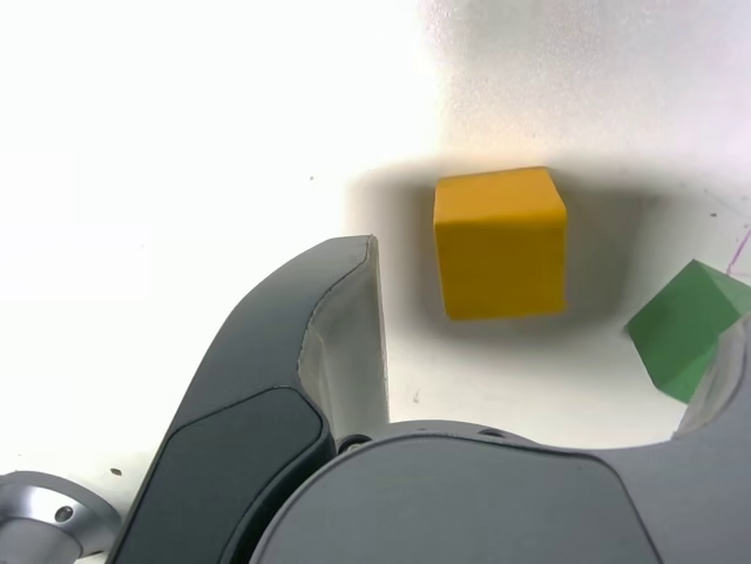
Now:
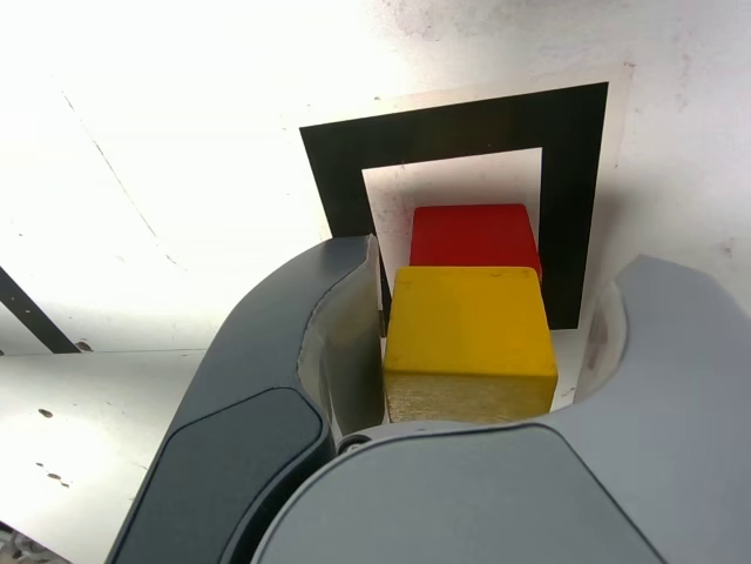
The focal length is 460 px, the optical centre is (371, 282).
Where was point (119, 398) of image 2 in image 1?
out of view
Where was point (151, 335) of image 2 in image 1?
out of view
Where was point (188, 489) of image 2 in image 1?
on the gripper
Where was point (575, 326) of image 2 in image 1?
out of view
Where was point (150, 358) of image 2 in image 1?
out of view
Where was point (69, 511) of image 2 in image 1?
out of view
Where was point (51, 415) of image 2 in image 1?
out of view
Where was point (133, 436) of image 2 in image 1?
out of view
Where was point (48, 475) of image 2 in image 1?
out of view
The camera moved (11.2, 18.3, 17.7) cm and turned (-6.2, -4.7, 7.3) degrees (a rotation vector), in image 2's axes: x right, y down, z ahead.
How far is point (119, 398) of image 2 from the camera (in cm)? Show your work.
Same point in image 1: out of view, so can't triangulate
Estimated depth: about 29.1 cm
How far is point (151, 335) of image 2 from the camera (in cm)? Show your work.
Same point in image 1: out of view, so can't triangulate
Estimated depth: about 24.3 cm
